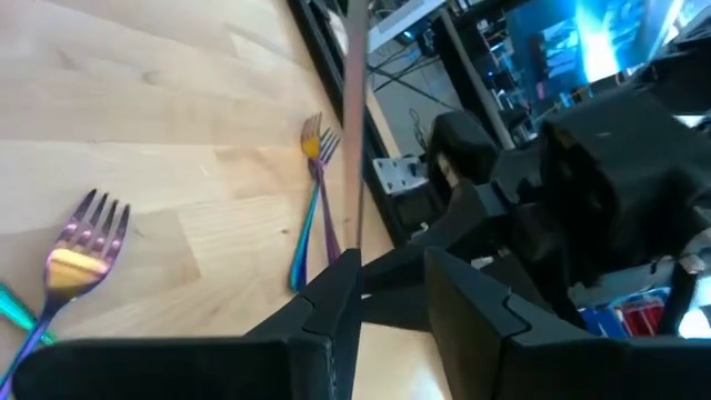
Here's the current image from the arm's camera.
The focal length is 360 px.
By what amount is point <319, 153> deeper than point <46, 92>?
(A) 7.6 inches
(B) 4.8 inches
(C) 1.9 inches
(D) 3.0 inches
A
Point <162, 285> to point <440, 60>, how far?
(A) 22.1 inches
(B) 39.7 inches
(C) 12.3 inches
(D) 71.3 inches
B
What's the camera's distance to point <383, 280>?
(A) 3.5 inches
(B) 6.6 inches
B
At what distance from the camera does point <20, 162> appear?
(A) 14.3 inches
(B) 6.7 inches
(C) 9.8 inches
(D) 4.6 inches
B
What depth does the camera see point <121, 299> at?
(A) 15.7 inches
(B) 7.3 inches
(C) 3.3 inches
B
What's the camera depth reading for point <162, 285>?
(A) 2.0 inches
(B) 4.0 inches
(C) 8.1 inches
C
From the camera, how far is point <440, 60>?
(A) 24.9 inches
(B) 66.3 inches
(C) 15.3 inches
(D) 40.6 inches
D
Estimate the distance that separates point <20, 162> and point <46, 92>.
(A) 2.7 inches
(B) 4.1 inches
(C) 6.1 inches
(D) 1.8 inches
D
